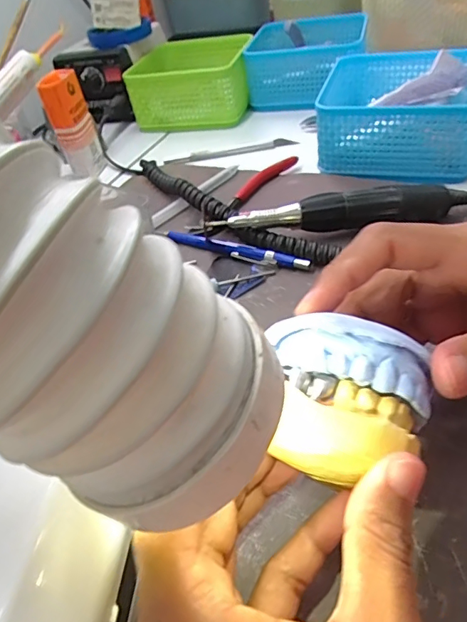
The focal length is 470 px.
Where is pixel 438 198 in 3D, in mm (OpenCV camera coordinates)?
(147, -81, 337)

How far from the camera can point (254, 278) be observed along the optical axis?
32.7 centimetres

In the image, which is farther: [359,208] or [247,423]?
[359,208]

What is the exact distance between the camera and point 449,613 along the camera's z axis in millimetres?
173

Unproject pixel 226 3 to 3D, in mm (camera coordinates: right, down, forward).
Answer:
(-12, -473, 725)

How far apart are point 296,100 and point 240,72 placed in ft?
0.231

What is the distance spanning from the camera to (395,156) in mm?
384

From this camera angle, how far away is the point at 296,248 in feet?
1.087

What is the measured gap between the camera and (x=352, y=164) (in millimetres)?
399

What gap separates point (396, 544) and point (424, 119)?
1.066ft

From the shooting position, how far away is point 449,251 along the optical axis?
0.598ft

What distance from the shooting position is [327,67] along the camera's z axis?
49.9 cm

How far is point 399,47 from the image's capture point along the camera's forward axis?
0.683 metres

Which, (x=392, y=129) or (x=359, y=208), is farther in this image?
(x=392, y=129)

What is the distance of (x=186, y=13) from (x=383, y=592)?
0.843 meters

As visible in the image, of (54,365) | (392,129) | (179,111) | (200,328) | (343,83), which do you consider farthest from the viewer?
(179,111)

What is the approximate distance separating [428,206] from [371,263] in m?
0.187

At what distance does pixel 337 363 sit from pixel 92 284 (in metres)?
0.106

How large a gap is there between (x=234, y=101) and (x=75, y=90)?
0.170 metres

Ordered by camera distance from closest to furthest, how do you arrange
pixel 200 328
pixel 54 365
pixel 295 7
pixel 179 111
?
1. pixel 54 365
2. pixel 200 328
3. pixel 179 111
4. pixel 295 7

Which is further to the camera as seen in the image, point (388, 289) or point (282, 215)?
point (282, 215)

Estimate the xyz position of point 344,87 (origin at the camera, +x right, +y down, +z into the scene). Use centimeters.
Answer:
(11.2, -22.6, 47.7)

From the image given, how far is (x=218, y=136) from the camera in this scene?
0.551 m
